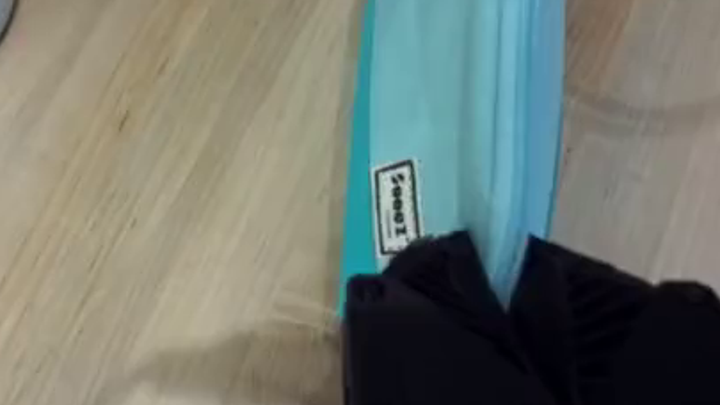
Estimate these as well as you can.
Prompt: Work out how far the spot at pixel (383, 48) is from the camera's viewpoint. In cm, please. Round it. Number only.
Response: 22

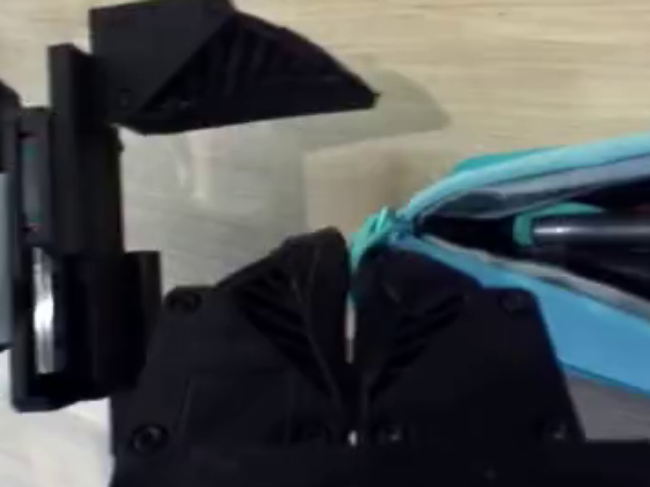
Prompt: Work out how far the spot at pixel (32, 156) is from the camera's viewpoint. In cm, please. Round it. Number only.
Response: 22

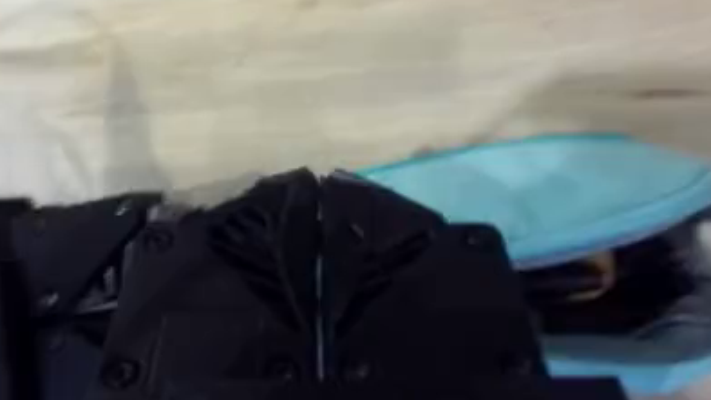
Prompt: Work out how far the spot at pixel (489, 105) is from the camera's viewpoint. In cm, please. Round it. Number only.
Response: 32

